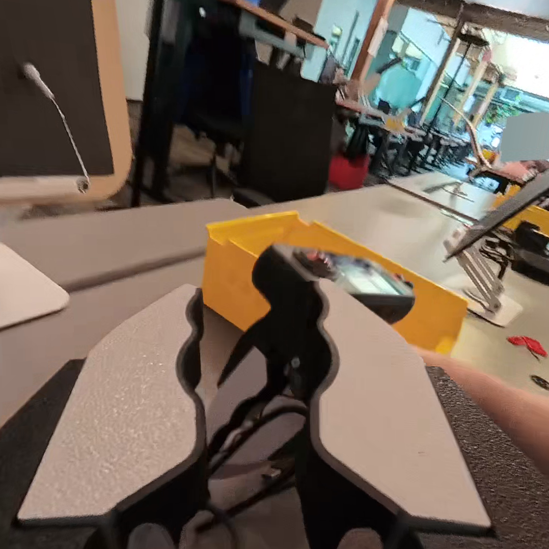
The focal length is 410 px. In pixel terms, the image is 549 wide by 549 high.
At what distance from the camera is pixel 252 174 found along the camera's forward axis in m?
1.50

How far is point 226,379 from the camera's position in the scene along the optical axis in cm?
27.8

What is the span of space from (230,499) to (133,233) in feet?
1.49

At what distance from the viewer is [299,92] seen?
1587 millimetres

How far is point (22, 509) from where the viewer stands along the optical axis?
5.8cm

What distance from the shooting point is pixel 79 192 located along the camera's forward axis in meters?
0.36

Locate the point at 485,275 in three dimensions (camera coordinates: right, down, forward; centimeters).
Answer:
(51.8, 1.0, 104.5)

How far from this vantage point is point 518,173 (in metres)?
3.44

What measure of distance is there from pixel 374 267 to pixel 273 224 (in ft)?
1.21

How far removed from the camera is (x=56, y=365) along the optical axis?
0.35 meters

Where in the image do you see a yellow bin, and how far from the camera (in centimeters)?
(231, 275), 47.6 centimeters

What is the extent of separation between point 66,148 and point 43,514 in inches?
14.48

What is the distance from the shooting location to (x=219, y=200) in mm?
918

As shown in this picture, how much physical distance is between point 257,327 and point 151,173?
3119mm

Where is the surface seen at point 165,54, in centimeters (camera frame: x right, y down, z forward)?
(-70.6, -137.5, 272.8)
